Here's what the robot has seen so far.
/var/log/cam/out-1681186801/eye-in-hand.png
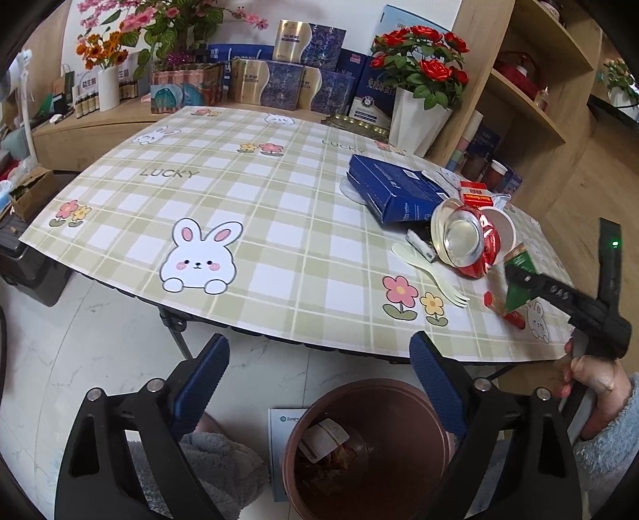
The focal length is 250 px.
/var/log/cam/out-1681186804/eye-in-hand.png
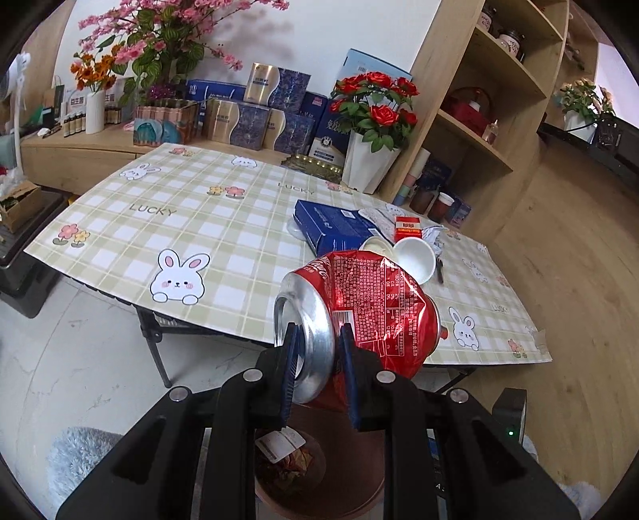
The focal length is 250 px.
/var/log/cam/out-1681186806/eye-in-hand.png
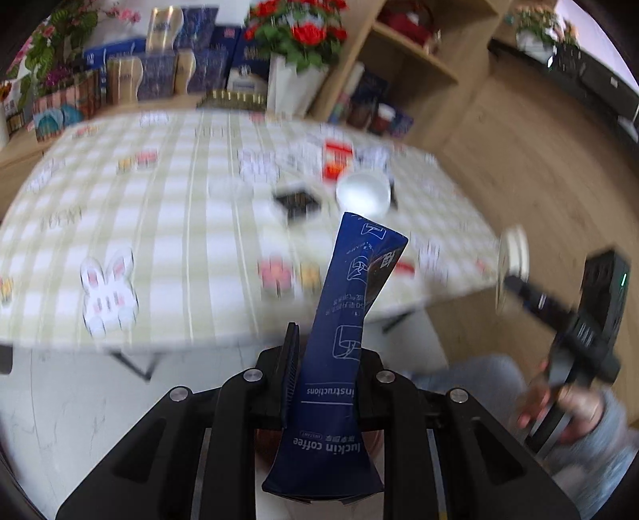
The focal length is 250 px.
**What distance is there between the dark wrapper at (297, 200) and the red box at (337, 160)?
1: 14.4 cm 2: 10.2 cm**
1

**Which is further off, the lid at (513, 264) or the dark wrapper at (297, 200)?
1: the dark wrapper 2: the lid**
1

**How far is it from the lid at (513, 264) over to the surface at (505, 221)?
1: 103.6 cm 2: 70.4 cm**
2

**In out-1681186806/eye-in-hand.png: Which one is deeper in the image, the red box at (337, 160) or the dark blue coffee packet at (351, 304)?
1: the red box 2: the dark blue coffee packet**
1

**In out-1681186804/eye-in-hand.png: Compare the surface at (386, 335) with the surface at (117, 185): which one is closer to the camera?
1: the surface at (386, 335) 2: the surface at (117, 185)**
1

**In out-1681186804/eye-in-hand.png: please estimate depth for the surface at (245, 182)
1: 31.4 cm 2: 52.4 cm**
2

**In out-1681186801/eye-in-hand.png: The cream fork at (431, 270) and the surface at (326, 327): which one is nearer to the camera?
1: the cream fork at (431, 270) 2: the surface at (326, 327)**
2

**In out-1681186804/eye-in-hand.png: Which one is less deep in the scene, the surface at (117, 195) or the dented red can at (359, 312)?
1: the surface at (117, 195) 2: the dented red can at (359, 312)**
2

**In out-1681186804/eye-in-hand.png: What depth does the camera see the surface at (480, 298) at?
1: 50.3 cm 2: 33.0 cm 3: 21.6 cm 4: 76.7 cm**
1

